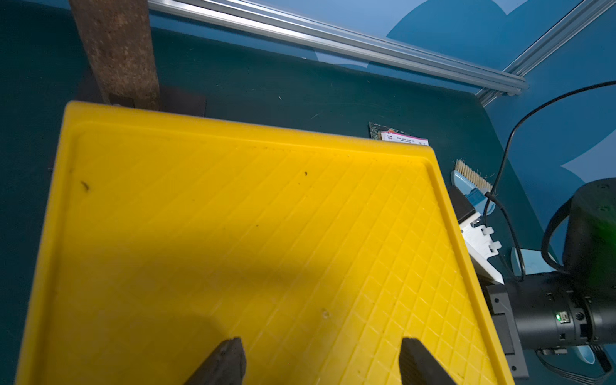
The spot at pixel (272, 254) lies at roughly 12 cm from the camera.
Of the spot at pixel (606, 241) and the spot at pixel (168, 262), the lower depth value goes to the spot at pixel (168, 262).
The camera is separated from the spot at pixel (608, 129) by 49 cm.
In this image, the depth of the spot at pixel (387, 12) is roughly 45 cm.
